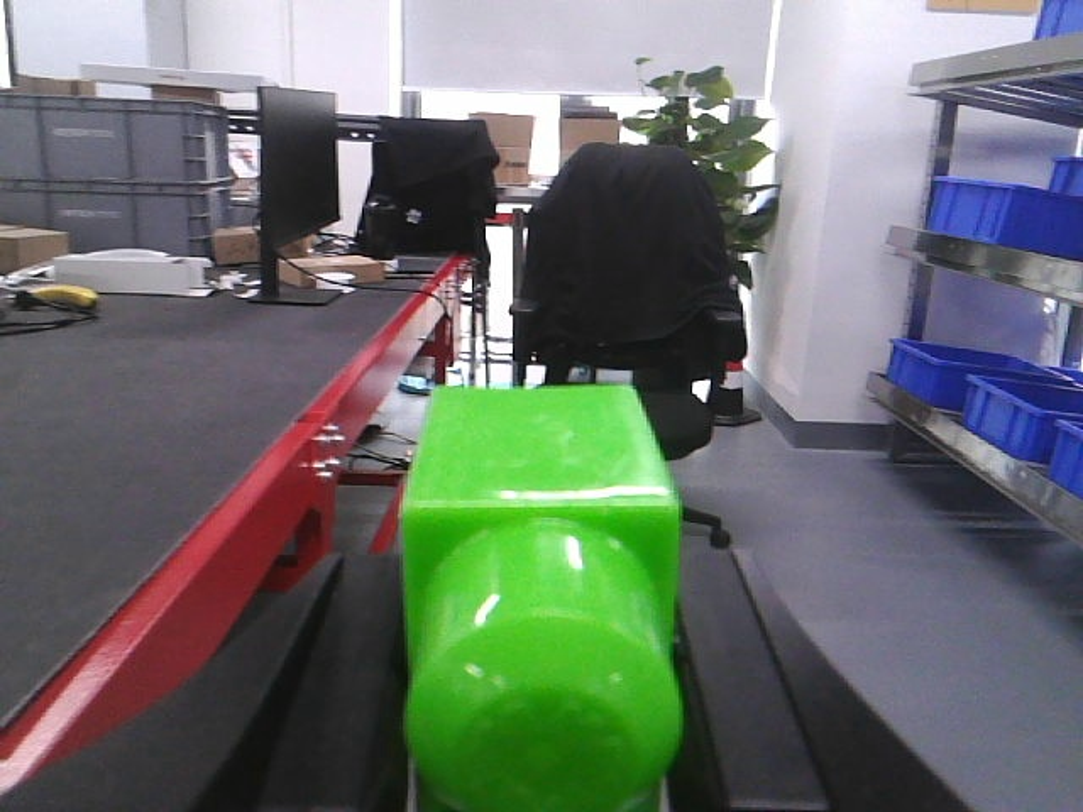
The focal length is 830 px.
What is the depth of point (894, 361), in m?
2.715
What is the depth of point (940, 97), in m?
2.594
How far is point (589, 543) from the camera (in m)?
0.085
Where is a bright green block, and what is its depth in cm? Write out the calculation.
Pixel: (537, 491)
Opposite edges: (404, 599), (679, 597)
Apparent size = sqrt((679 - 404)**2 + (599 - 597)**2) = 275 px
Real size ~ 2.9 cm
Depth = focal length * real size / apparent size = 830 * 2.9 / 275 = 8.8 cm
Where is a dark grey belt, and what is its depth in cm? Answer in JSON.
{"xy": [136, 408], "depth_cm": 113.2}
